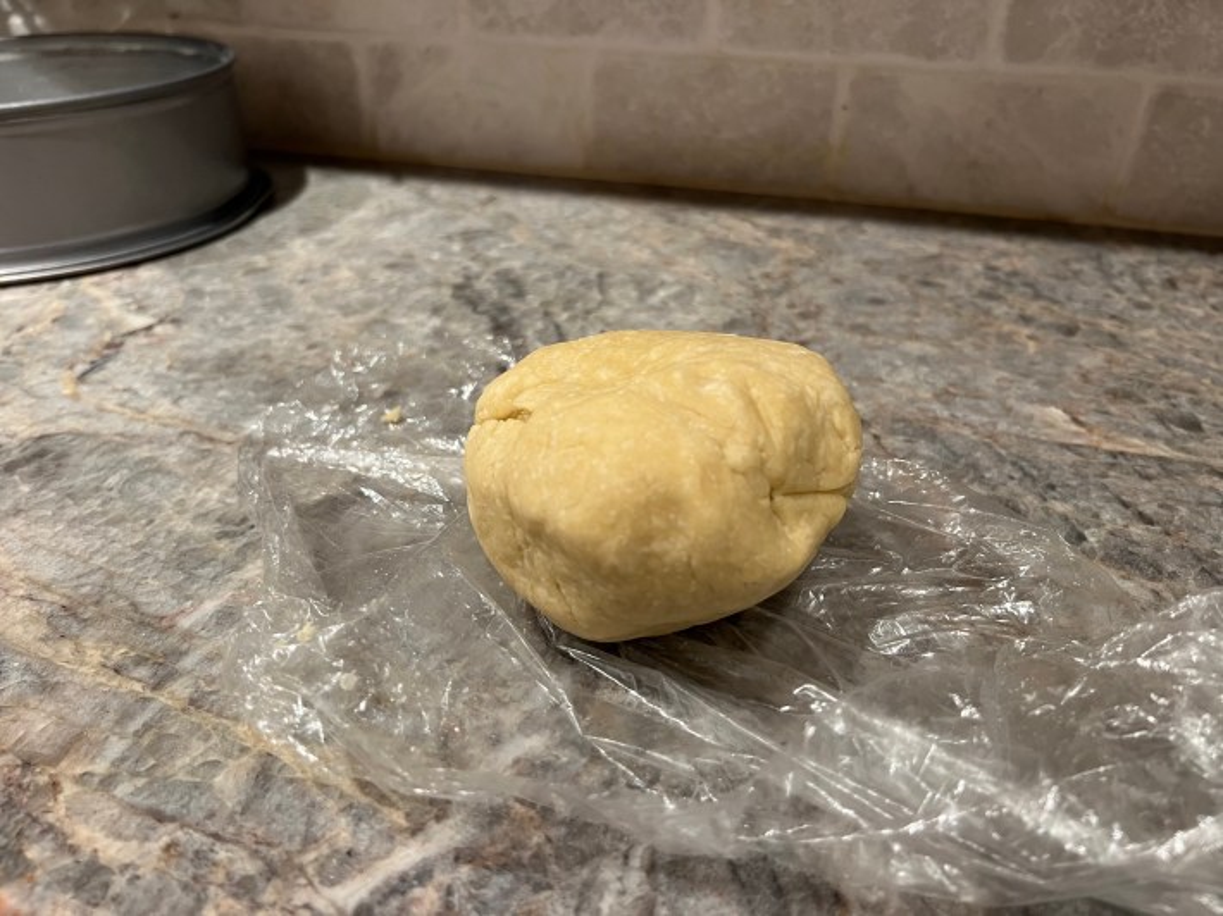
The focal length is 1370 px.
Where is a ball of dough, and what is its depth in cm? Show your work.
Pixel: (658, 476)
Endpoints: (469, 510), (858, 441)
Apparent size = √((858 − 469)² + (510 − 441)²) = 395 px
Real size ≈ 10.0 cm
Depth = focal length × real size ÷ apparent size = 1370 × 10.0 ÷ 395 = 34.7 cm
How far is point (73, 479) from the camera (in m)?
0.417
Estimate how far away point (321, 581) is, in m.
0.380
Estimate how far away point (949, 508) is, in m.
0.400
